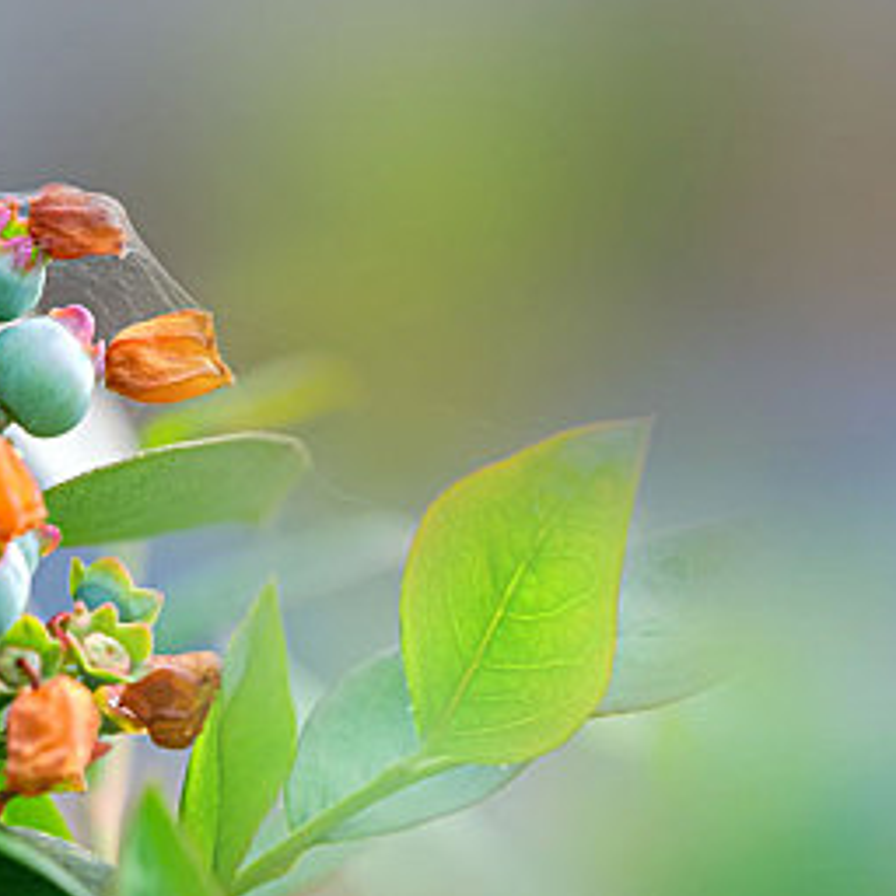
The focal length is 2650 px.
Does the green leaf at x=519, y=596 fall at a range of less than 3.7 inches from the camera? Write 1 for yes and 0 for no.
0
Quick one: depth of the green stem at x=334, y=820? A rough figure will do.
8 inches from the camera.
Looking at this photo, what's the depth of point x=694, y=663? A rough figure will do.
The camera is 8 inches from point x=694, y=663.
